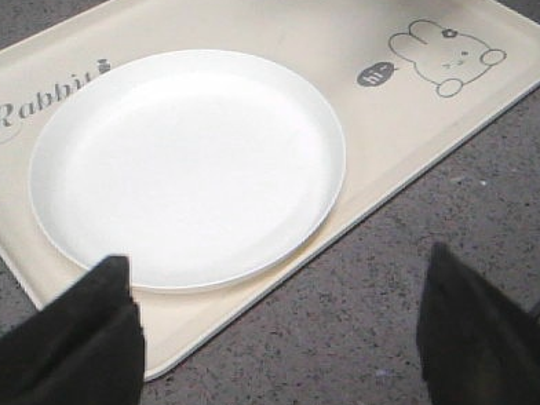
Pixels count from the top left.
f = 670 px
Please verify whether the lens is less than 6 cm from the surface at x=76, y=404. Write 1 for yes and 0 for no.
0
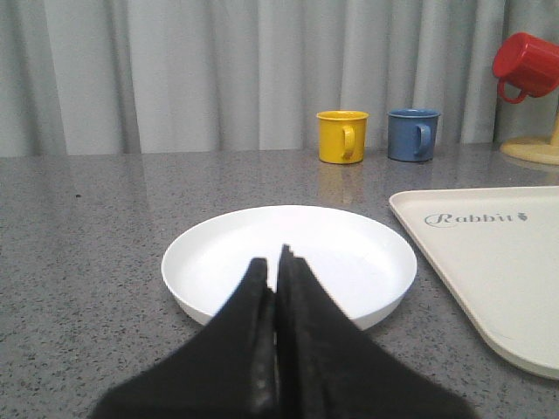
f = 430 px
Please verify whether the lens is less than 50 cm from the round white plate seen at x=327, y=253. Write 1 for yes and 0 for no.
1
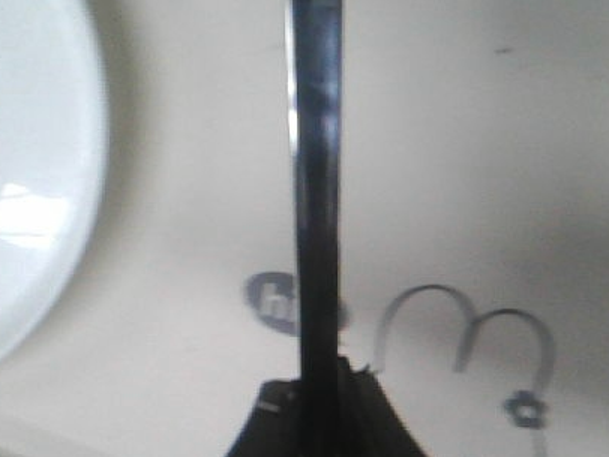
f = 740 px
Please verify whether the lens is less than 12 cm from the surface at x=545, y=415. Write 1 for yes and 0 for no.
0
